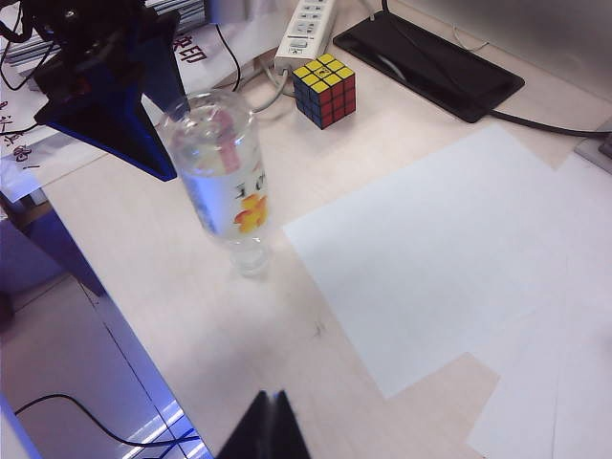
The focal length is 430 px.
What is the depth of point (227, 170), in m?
0.305
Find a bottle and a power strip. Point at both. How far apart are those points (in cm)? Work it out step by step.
Bottle: at (224, 185), depth ≈ 31.4 cm
Power strip: at (307, 29), depth ≈ 62.5 cm
Gap across the image ≈ 26.1 cm
Depth gap = 62.5 − 31.4 = 31.1 cm
Total distance = √(gap across the image² + depth gap²) = √(26.1² + 31.1²) = 40.6 cm
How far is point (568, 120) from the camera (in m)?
0.538
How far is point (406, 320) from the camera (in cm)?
41.2
